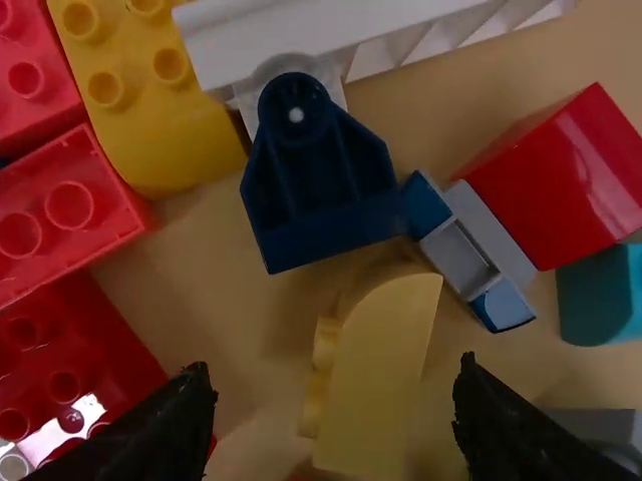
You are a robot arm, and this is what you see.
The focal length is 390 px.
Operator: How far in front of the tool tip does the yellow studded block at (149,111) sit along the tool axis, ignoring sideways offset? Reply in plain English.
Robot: The forward offset of the yellow studded block at (149,111) from the gripper's fingertips along the tool axis is 2.7 cm.
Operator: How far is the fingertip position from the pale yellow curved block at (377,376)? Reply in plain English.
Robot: The pale yellow curved block at (377,376) is located 1.5 cm from the end effector's fingertips.
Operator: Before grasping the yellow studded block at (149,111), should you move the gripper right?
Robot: No.
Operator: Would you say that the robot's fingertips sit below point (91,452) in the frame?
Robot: No.
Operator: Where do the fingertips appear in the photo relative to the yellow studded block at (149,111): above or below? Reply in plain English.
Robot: In the photo, the fingertips are below the yellow studded block at (149,111).
